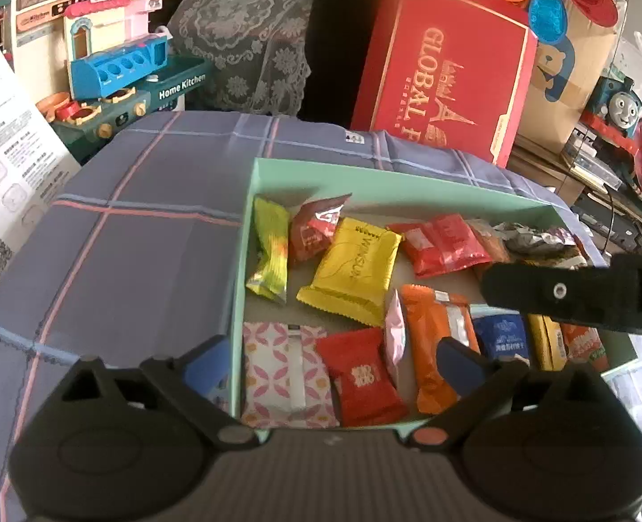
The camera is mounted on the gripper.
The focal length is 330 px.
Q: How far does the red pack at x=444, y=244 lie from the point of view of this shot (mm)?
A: approximately 302 mm
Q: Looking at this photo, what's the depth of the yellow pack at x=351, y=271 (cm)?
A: approximately 27.0 cm
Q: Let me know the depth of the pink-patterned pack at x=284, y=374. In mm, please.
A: approximately 215 mm
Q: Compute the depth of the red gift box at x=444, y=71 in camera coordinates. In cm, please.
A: approximately 53.4 cm
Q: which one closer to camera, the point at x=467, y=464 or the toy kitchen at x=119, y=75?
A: the point at x=467, y=464
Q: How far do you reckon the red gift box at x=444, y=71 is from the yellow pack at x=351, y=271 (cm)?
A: approximately 50.7 cm
